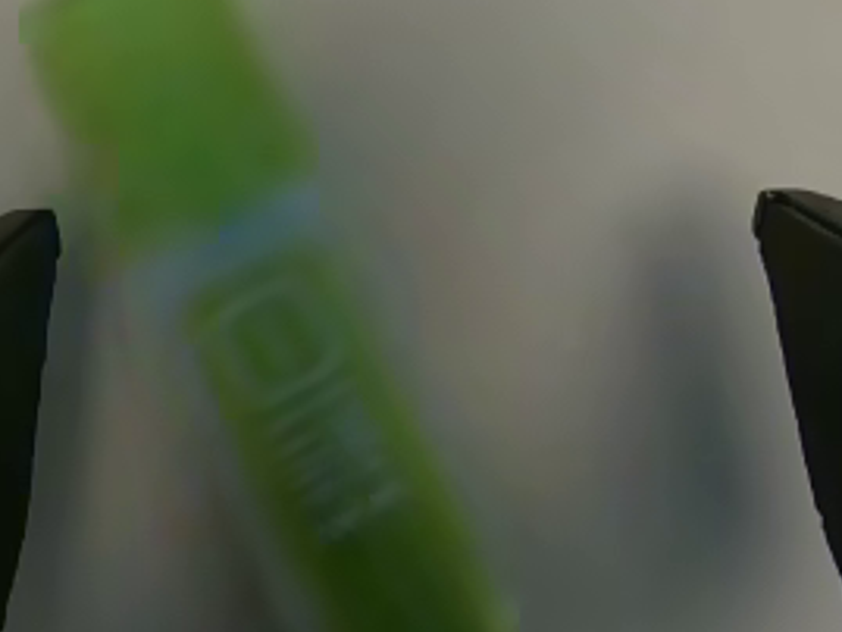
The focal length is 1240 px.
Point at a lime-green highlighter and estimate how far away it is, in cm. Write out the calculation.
Pixel: (176, 117)
Edges: (177, 394), (364, 315)
Apparent span = sqrt((364 - 177)^2 + (394 - 315)^2) = 203 px
Physical span: about 2.3 cm
Depth = focal length * physical span / apparent span = 1240 * 2.3 / 203 = 14.0 cm
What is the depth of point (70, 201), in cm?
14.7
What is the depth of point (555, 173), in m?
0.145
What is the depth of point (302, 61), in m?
0.150
